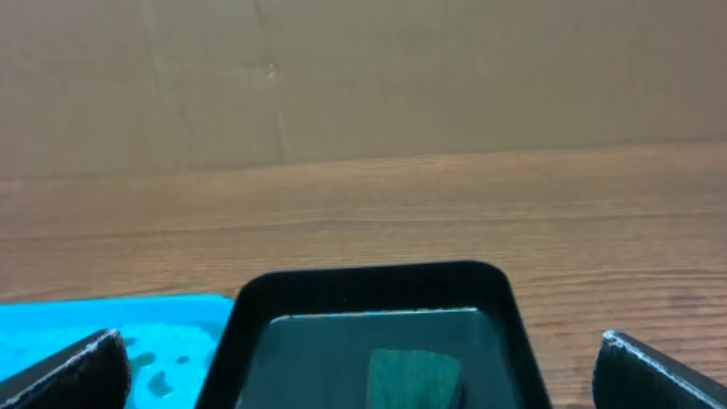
Say the depth of pixel (296, 318). In cm, please.
37.4 cm
Can you tell how far pixel (153, 339) is from the camera? In cm, please.
37.2 cm
Is the separation between pixel (287, 113) and the camera under 100 cm?
yep
What's the range from the camera to pixel (622, 247)? In cm, please.
42.1 cm
Tell me if pixel (612, 297) is beyond 80 cm from the camera.
nope
checking depth order, pixel (105, 200) or pixel (505, 252) nearer the camera?
pixel (505, 252)
